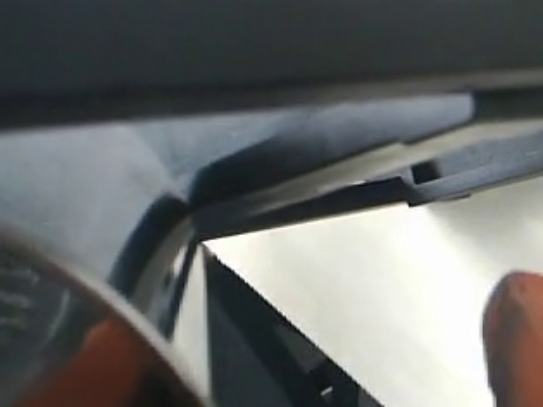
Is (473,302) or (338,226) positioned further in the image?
(338,226)

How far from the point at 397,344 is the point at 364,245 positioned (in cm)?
5.3

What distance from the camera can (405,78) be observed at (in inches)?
3.07

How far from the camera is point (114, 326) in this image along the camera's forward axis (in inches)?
3.96

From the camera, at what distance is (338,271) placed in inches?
18.74

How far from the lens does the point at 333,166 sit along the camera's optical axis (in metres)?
0.126

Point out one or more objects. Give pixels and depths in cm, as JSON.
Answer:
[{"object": "rack crossbar", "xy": [328, 28], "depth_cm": 7.4}]

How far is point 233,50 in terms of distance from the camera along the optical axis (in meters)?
0.069

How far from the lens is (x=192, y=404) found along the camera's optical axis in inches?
4.18

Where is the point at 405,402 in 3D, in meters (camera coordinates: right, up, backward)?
(0.068, -0.099, -0.436)

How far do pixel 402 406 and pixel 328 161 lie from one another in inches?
13.26

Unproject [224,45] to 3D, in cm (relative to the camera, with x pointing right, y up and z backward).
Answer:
(-0.4, 1.3, -6.8)

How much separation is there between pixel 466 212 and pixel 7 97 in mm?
335

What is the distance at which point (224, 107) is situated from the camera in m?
0.069

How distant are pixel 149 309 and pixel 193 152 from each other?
4.6 cm

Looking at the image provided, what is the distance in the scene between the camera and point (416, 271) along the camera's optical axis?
414mm

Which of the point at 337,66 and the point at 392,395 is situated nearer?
the point at 337,66

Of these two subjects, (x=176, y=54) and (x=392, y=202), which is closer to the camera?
(x=176, y=54)
